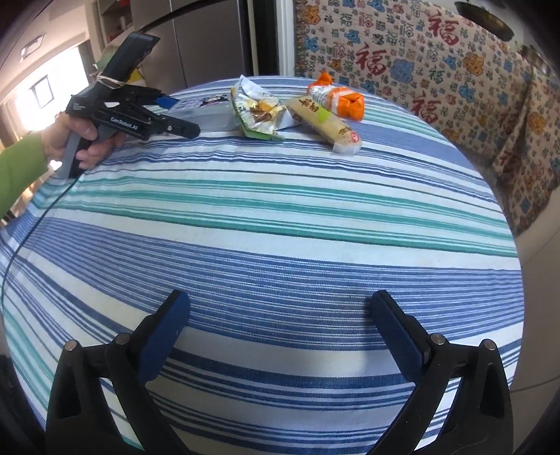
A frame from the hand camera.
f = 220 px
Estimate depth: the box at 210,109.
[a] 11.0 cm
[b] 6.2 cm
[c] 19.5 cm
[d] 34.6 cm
c
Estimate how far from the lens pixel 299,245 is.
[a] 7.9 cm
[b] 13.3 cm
b
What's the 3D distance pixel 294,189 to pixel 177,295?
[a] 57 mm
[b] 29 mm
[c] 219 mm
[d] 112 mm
d
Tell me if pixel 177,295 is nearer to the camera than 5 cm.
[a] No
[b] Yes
a
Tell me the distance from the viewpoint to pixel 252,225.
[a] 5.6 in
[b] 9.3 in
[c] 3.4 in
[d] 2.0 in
a
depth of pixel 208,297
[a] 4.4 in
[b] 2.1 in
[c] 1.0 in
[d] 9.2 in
a
